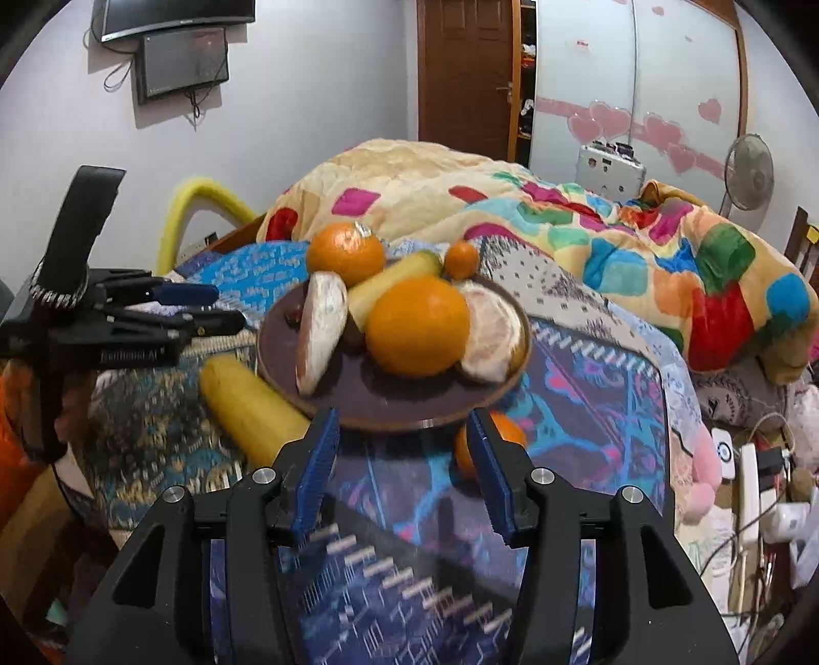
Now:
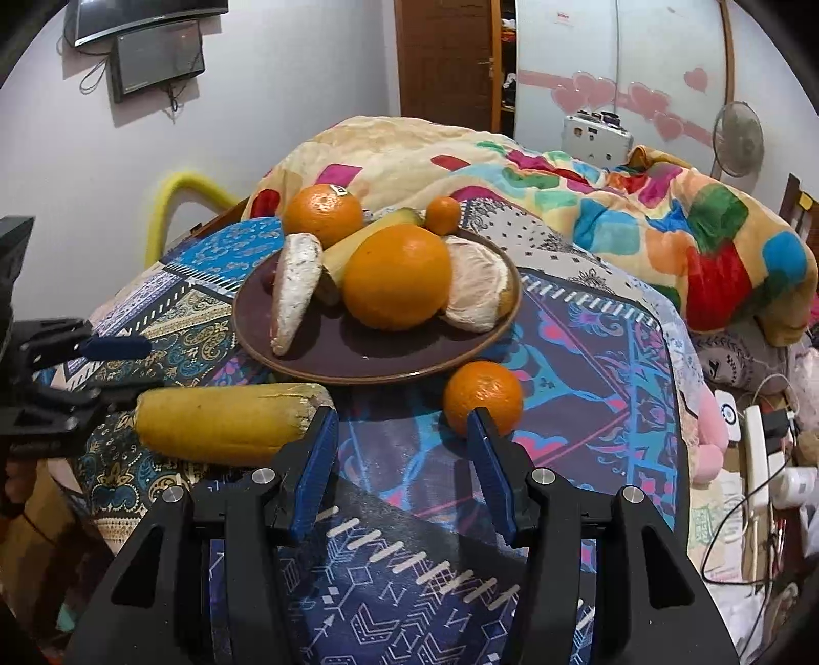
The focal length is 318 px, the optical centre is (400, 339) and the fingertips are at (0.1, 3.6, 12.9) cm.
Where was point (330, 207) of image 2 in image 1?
[354, 248]
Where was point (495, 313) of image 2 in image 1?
[506, 367]
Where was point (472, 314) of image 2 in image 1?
[485, 367]
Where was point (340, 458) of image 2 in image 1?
[358, 494]
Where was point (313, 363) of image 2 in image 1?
[334, 403]
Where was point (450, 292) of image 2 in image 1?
[466, 344]
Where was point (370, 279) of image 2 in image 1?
[392, 327]
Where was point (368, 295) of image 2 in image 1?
[389, 342]
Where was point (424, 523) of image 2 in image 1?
[432, 553]
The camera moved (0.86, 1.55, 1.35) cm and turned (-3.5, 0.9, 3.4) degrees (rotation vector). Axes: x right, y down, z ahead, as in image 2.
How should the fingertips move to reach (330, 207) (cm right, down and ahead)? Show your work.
Match in image 1: (354, 248)
Lens distortion: too large to triangulate
Depth by eye ≈ 21.6 cm
Right of the camera ≈ -5.2 cm
Down from the camera ≈ -9.7 cm
Offset = (right, down, depth) − fingertips = (-5.2, -9.7, 21.6) − (0.1, 3.6, 12.9) = (-5.3, -13.3, 8.7) cm
If I closed now, would that point be between the fingertips? no
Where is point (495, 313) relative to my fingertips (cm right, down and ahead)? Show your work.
Match in image 1: (506, 367)
Lens distortion: too large to triangulate
Depth by eye ≈ 15.9 cm
Right of the camera ≈ 4.9 cm
Down from the camera ≈ -1.3 cm
Offset = (right, down, depth) − fingertips = (4.9, -1.3, 15.9) − (0.1, 3.6, 12.9) = (4.8, -4.9, 3.0) cm
If I closed now, would that point be between the fingertips? no
